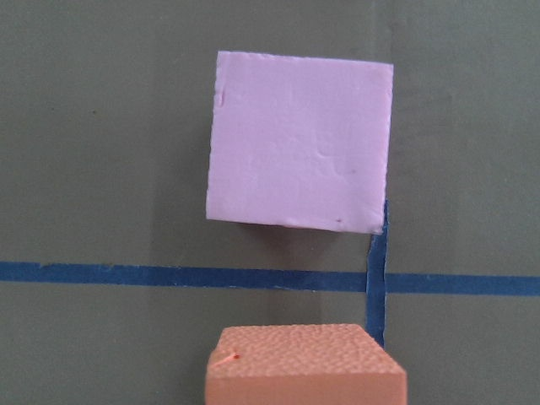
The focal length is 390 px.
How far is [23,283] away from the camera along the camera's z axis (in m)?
0.195

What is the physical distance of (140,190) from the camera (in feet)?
0.640

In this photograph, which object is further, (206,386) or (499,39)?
(499,39)

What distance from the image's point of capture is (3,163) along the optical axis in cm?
19.5

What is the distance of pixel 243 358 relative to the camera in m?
0.124

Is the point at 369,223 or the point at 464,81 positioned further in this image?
the point at 464,81

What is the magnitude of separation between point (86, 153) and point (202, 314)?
98mm

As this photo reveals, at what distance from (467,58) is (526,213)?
0.083 meters

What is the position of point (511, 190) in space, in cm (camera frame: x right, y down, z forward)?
(12.0, -0.7, 19.5)

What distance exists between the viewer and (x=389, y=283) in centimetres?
19.4

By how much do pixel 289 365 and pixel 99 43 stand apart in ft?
0.578

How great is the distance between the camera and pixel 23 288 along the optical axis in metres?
0.195

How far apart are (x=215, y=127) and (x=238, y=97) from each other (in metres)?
0.013

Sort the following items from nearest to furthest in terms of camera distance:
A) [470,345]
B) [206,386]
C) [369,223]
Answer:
[206,386] < [369,223] < [470,345]

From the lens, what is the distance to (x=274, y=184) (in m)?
0.134

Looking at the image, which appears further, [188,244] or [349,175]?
[188,244]

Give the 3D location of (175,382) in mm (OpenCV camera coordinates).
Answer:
(-47, 88, 194)

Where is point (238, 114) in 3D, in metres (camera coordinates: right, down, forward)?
(-0.011, -0.031, 0.134)

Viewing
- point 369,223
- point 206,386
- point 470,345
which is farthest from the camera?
point 470,345

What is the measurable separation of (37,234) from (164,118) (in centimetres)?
8.6

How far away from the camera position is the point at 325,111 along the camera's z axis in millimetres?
134

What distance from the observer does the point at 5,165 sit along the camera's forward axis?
0.195m

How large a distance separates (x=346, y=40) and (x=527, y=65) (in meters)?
0.092
